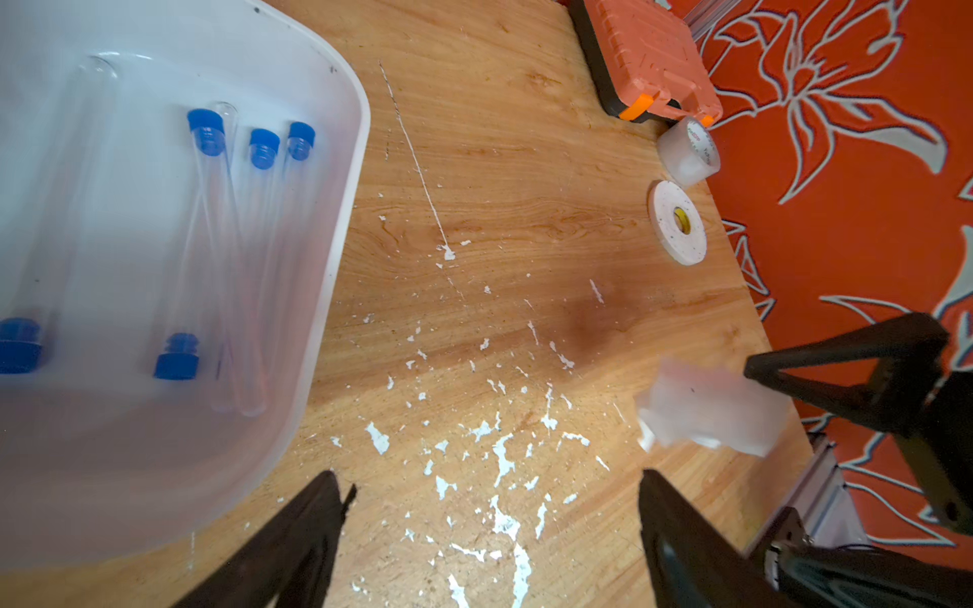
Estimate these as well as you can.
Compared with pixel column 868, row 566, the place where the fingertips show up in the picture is higher.
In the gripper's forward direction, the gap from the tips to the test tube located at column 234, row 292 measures 0.112 m.
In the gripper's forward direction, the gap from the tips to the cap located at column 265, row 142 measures 0.183 m.
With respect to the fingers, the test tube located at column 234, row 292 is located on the left.
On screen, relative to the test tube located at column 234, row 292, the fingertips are lower.
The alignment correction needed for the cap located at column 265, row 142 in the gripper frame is 0.151 m left and 0.070 m up.
